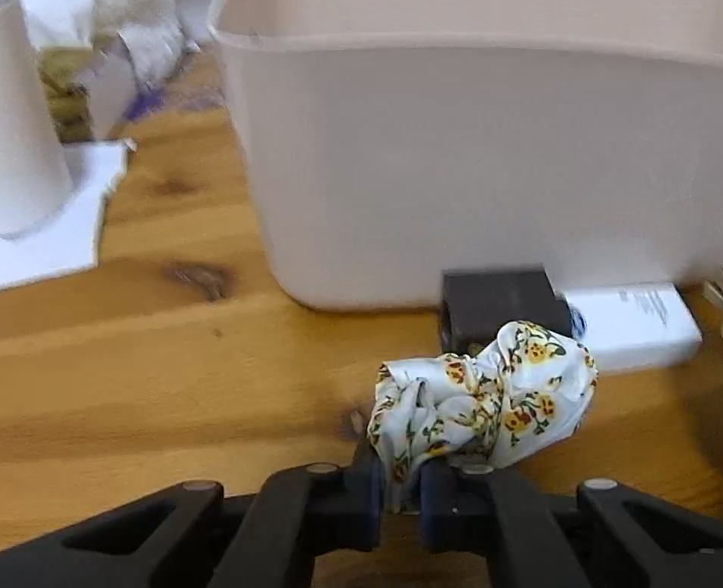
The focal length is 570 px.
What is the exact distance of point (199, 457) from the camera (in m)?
0.192

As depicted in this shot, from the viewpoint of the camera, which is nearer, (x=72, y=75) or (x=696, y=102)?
(x=696, y=102)

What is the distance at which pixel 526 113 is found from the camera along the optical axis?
0.166m

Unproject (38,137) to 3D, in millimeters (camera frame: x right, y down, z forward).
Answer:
(-188, -91, 284)

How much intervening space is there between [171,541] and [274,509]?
0.019 meters

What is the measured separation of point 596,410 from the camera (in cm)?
19.7

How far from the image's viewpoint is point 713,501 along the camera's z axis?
6.42 inches

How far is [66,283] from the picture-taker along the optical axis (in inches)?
10.45

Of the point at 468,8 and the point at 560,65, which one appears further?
the point at 468,8

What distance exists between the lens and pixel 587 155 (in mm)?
177

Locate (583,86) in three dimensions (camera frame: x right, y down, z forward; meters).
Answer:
(0.067, -0.064, 0.157)

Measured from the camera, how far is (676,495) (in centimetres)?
16.7

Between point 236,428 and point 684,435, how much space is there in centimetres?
16.7

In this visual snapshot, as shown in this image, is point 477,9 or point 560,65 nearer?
point 560,65

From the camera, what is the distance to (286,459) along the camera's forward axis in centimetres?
19.0

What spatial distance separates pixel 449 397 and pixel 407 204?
0.078 metres

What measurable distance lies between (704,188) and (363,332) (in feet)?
0.488

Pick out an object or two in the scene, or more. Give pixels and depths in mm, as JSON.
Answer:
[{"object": "dark brown cube box", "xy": [502, 307], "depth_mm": 196}, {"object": "round wooden table", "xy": [97, 360], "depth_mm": 227}, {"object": "white flat box", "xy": [634, 325], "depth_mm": 208}]
